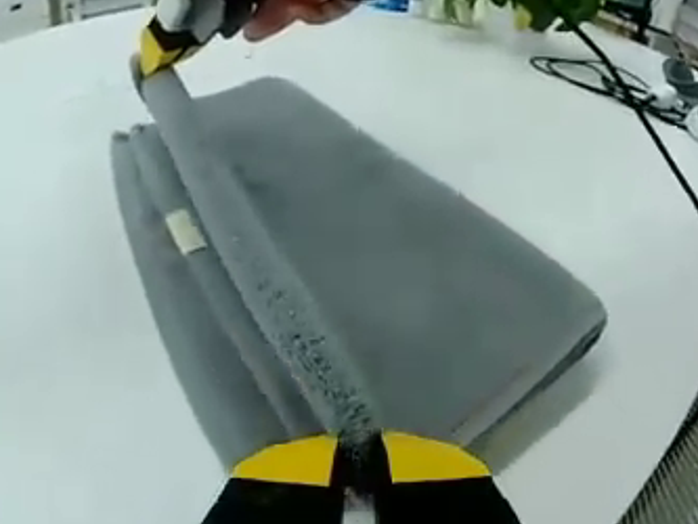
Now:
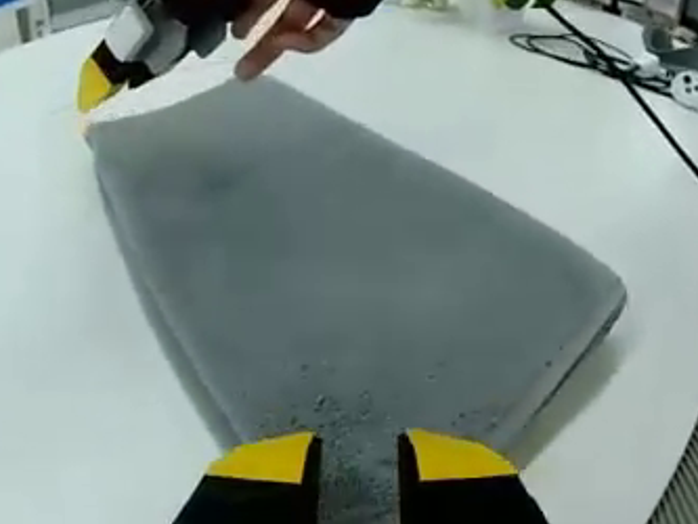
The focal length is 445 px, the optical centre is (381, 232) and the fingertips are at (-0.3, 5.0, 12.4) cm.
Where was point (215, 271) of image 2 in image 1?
[221, 265]
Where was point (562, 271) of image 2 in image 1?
[544, 290]
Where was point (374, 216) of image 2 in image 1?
[375, 226]
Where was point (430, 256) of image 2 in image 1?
[422, 267]
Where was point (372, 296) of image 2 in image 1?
[365, 300]
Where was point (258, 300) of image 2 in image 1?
[260, 296]
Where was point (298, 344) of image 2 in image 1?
[294, 340]
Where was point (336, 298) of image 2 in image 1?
[333, 299]
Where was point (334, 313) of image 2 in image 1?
[330, 313]
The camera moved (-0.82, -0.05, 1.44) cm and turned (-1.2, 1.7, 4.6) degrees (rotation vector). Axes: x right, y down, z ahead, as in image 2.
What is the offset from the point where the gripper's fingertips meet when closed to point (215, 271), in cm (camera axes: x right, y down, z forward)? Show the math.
Match in image 1: (221, 265)
Lens distortion: small
Corrected for the turn = (221, 265) rotated by (1.2, -1.7, -4.6) degrees = (209, 269)
Disparity in x = 209 - 215 = -6 px, too small to triangulate
Estimated depth ≈ 20.7 cm
Right of the camera ≈ -8.1 cm
Down from the camera ≈ 1.9 cm
From the fingertips = (right, down, depth) - fingertips = (-8.1, 1.9, 20.7) - (-0.3, 5.0, 12.4) = (-7.8, -3.1, 8.3) cm
Would closing now pinch that exact spot? no
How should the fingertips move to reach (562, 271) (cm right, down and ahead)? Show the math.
Match in image 1: (544, 290)
Lens distortion: too large to triangulate
Estimated depth ≈ 19.3 cm
Right of the camera ≈ 8.4 cm
Down from the camera ≈ 1.8 cm
From the fingertips = (right, down, depth) - fingertips = (8.4, 1.8, 19.3) - (-0.3, 5.0, 12.4) = (8.7, -3.2, 6.9) cm
Would closing now pinch that exact spot? no
